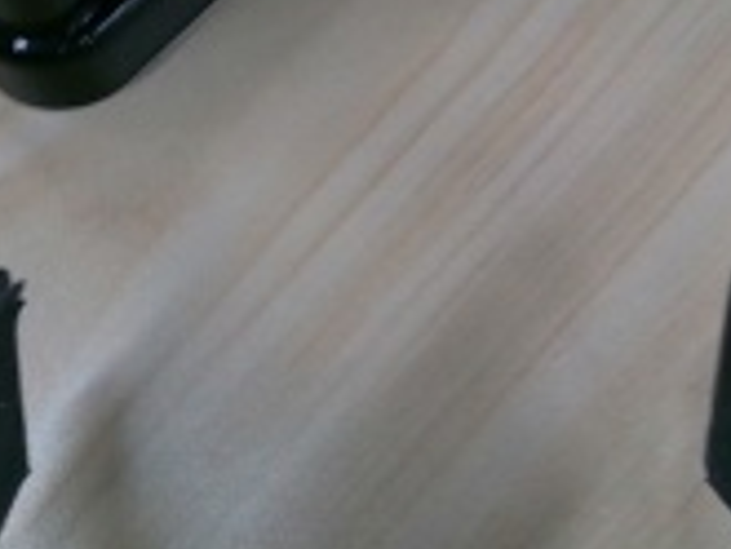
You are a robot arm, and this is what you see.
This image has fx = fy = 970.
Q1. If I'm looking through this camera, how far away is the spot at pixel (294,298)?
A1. Close to 5.0 in.

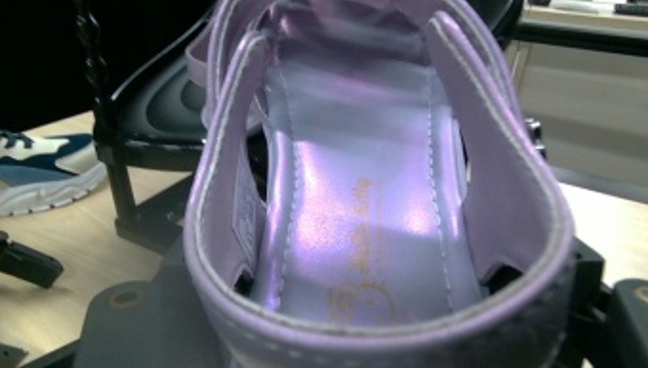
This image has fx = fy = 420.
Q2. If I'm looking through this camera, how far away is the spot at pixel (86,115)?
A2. Close to 24.5 in.

